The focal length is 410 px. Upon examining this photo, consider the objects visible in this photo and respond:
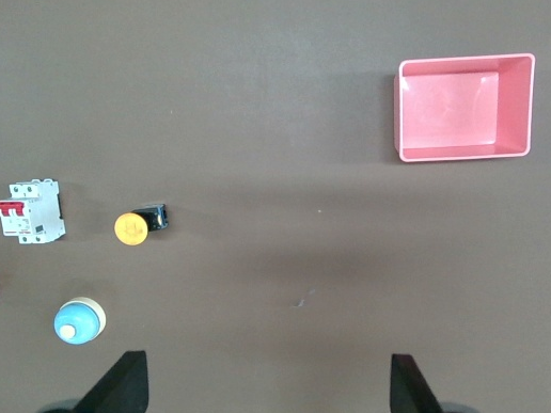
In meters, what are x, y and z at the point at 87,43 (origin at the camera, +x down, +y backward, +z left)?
(-0.205, -0.534, 0.236)

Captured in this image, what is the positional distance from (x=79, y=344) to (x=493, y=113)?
637mm

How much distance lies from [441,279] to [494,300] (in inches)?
3.25

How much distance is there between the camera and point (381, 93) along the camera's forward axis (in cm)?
51.2

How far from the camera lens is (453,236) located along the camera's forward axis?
0.540m

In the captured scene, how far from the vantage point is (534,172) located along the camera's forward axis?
513 mm

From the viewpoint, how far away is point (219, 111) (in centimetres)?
53.6

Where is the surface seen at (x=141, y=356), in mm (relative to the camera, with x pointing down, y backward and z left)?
(52, -145, 46)

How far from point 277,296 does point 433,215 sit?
0.240 meters

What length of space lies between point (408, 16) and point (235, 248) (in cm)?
36.7

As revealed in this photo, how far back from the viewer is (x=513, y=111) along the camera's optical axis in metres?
0.467

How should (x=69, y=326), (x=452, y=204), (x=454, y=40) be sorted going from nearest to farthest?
(x=454, y=40), (x=452, y=204), (x=69, y=326)

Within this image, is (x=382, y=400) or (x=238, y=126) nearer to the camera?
(x=238, y=126)

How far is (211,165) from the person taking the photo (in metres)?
0.551

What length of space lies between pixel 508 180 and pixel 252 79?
355 mm

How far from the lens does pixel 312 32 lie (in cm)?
50.6

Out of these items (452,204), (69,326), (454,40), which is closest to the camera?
(454,40)

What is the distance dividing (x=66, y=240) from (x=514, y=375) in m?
0.667

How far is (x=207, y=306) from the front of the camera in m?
0.592

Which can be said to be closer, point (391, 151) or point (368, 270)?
point (391, 151)

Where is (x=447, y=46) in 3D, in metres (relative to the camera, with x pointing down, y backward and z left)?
(-0.196, -0.494, -0.211)

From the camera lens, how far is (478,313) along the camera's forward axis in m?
0.558

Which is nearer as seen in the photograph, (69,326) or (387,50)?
(387,50)
